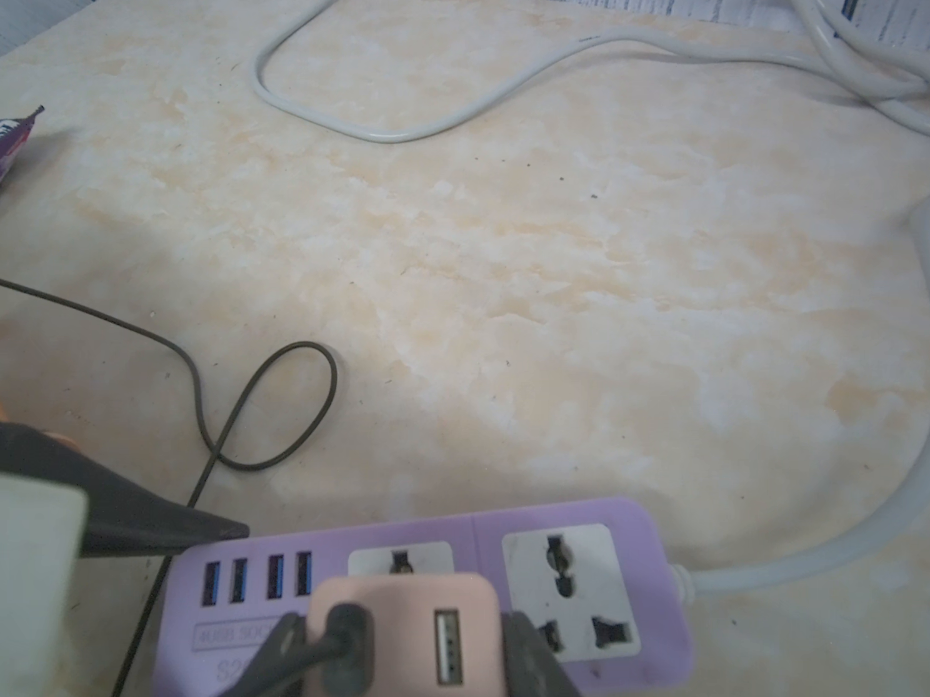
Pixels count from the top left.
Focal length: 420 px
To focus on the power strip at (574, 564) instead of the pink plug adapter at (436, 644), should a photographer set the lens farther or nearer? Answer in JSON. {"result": "farther"}
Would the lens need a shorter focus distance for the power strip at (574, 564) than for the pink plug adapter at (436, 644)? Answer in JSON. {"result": "no"}
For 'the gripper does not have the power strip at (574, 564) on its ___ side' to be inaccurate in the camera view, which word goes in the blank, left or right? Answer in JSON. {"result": "right"}
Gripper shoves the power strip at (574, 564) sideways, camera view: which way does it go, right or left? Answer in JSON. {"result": "right"}
